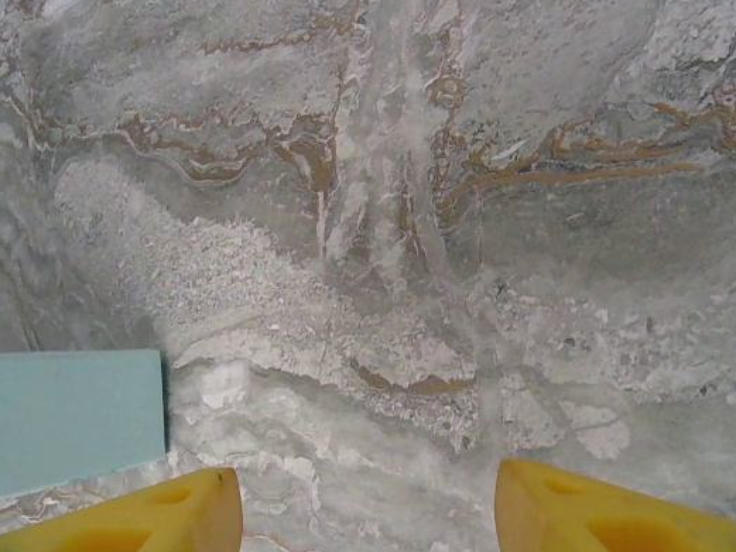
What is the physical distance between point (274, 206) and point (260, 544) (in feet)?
0.375

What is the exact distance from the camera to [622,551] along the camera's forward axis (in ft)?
0.235

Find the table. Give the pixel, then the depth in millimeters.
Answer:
(403, 226), 167 millimeters

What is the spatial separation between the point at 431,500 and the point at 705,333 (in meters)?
0.082

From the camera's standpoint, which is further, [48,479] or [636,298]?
[48,479]

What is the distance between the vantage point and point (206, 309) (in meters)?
0.205

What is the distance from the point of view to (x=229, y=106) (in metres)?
0.212

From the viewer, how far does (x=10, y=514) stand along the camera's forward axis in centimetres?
25.8

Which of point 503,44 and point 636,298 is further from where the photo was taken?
point 503,44

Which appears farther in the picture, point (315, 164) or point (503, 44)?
point (315, 164)

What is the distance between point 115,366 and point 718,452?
18.3cm

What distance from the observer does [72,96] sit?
0.885 feet

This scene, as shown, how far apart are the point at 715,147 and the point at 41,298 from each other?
27.8 cm

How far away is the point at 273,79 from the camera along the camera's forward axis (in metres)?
0.201

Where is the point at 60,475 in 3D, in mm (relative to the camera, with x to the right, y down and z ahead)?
(-97, 63, 171)

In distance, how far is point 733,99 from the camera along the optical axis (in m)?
0.127

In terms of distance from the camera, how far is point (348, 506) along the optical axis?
6.52 inches

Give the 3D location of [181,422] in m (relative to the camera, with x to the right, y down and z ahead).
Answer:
(-0.070, 0.055, 0.206)
